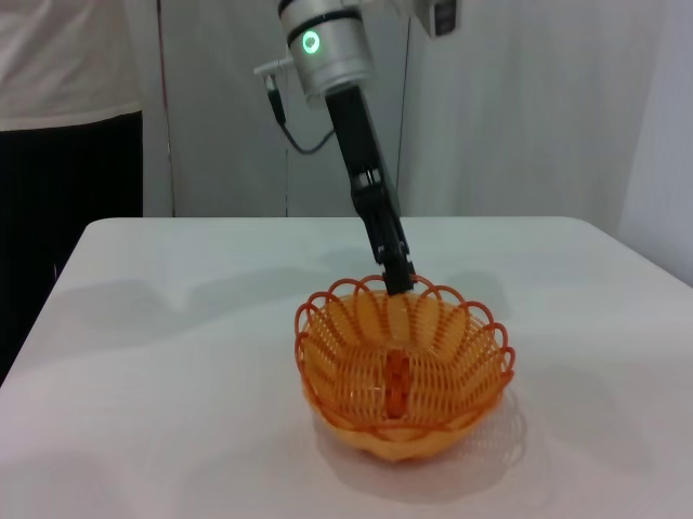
Let me know whether the point at (540, 231) is farther from the camera than 320 millimetres. Format: JSON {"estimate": true}
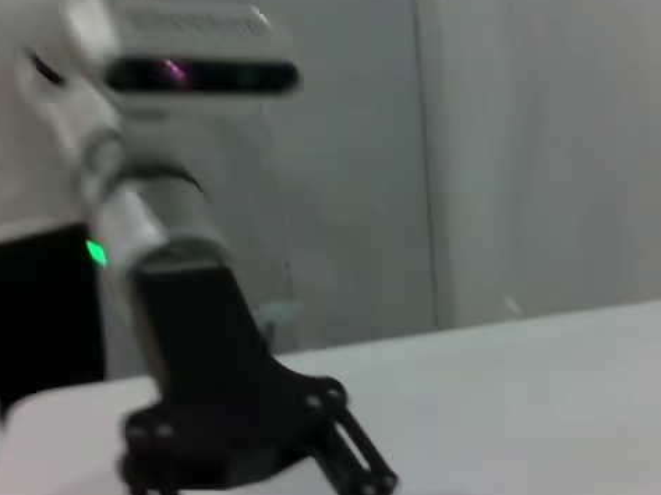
Let me know whether the point at (414, 159) is farther from the camera than 3000 millimetres. Format: JSON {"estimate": false}
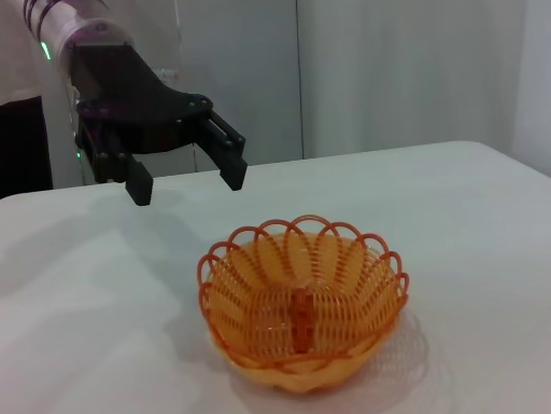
Let me know whether the point at (331, 138) is farther from the camera than 3000 millimetres. Format: JSON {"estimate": false}
